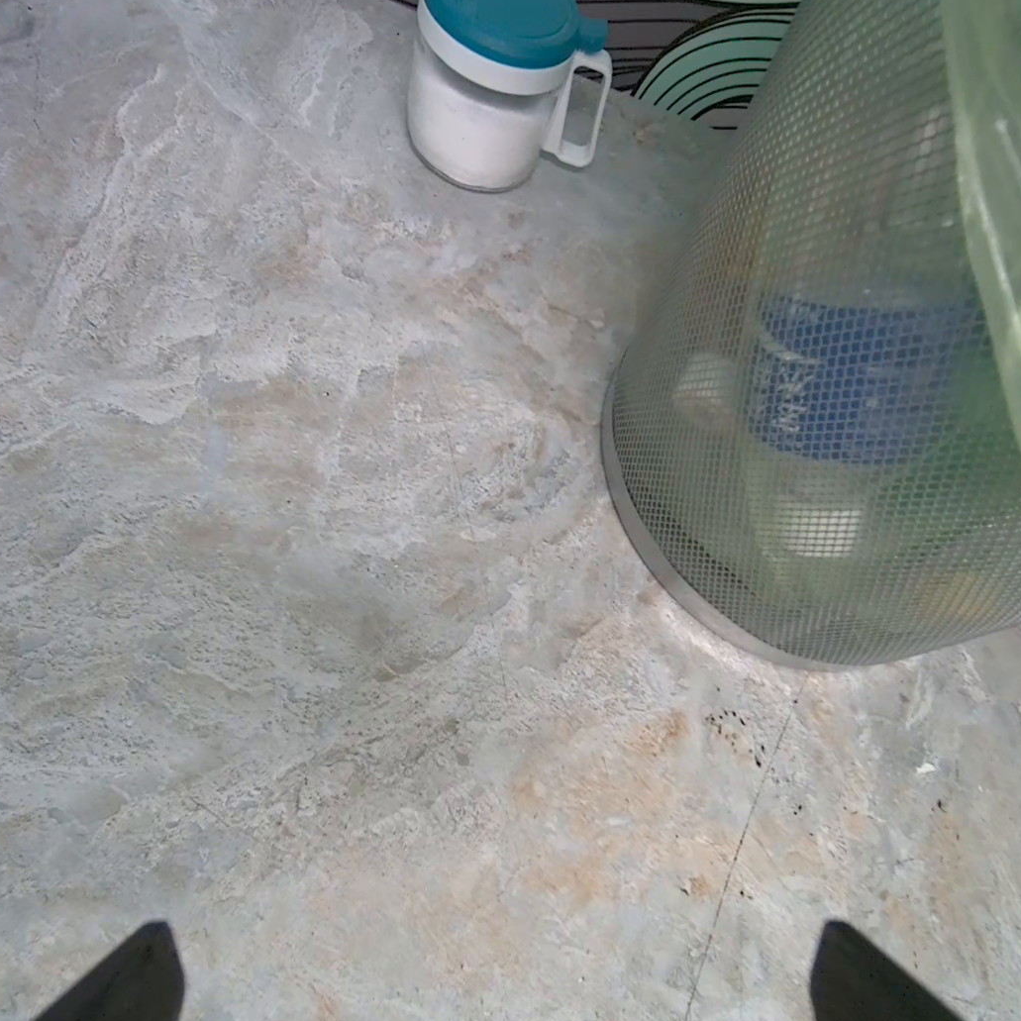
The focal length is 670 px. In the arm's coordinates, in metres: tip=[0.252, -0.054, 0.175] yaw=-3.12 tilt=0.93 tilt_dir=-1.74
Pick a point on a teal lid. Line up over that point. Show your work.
Teal lid: at (500, 2)
Going straight down, the gripper lands at: (372, 924)
Gap right in the picture ≈ 0.027 m
Gap up in the picture ≈ 0.394 m
Picture right, in the arm's axes = (cos(yaw), sin(yaw)) = (cos(-3.12), sin(-3.12)) = (-1.000, -0.022)
Picture up, in the arm's axes = (-sin(yaw), cos(yaw)) = (0.022, -1.000)
Move = gap right × picture right + gap up × picture up = 0.027 × (-1.000, -0.022) + 0.394 × (0.022, -1.000) = (-0.018, -0.395) m
Target = tip + move = (0.252, -0.054) + (-0.018, -0.395) = (0.234, -0.449) m
Length of the move = √((-0.018)² + (-0.395)²) = 0.395 m
Lined up already (within 0.02 m)? 0.395 ≥ 0.02, so no
